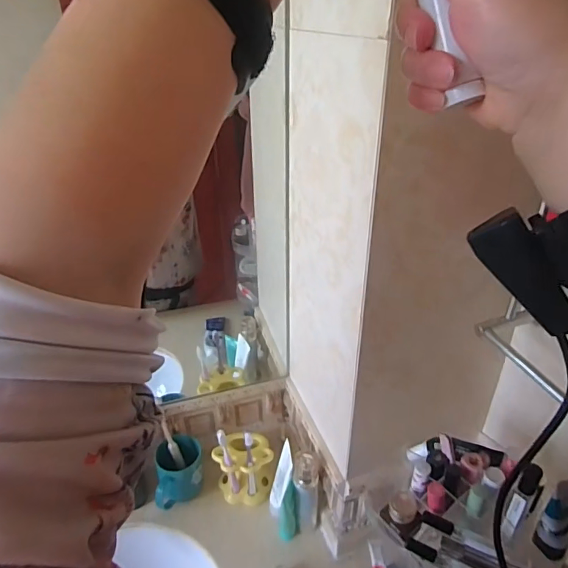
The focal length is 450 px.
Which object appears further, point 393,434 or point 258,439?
point 258,439

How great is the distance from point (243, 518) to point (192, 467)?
0.131 metres

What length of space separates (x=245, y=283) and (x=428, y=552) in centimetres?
89.6

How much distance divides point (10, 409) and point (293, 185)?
22.66 inches

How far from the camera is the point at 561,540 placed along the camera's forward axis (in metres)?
0.482

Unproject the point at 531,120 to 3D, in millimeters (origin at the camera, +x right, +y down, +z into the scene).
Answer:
(116, -77, 213)

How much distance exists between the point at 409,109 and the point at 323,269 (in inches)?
10.03

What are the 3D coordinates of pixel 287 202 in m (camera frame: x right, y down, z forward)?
(0.005, -0.130, 0.713)

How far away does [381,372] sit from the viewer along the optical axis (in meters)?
0.613

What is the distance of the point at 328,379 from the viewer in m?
0.698

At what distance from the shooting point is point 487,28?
0.649 ft

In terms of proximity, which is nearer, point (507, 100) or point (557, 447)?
point (507, 100)

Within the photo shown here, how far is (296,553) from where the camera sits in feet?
2.563

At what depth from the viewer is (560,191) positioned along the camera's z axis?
21.7 centimetres

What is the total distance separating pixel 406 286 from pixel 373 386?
6.09 inches

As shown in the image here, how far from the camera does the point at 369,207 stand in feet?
1.547

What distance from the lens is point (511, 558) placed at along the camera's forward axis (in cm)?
49.7

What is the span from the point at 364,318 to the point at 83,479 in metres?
0.418

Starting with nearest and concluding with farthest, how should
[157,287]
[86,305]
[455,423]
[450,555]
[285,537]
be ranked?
[86,305], [450,555], [455,423], [285,537], [157,287]

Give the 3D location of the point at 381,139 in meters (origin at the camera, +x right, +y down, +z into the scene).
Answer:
(0.093, -0.138, 0.430)

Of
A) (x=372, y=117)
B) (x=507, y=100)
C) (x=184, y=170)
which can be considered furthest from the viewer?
(x=372, y=117)

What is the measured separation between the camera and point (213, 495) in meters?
0.892

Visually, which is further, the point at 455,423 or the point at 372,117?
the point at 455,423
